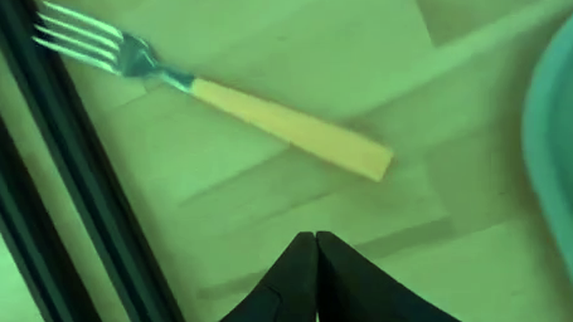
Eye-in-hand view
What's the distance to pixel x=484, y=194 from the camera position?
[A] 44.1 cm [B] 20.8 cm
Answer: [B]
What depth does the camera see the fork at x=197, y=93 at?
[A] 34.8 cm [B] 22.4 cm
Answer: [B]
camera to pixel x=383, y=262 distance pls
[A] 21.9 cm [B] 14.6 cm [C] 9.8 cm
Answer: [A]
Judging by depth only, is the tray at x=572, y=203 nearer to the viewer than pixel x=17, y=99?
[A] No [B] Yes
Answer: [B]
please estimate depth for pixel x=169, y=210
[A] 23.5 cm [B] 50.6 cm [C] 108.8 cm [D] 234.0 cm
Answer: [A]
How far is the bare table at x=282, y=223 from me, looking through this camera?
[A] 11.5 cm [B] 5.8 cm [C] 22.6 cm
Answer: [C]
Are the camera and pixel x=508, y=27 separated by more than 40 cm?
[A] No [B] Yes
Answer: [A]
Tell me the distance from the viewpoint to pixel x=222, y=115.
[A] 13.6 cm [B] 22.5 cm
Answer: [B]
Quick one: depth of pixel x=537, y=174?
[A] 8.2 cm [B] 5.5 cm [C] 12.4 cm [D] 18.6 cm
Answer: [D]
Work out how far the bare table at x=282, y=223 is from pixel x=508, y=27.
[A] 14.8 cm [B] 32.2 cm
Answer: [A]
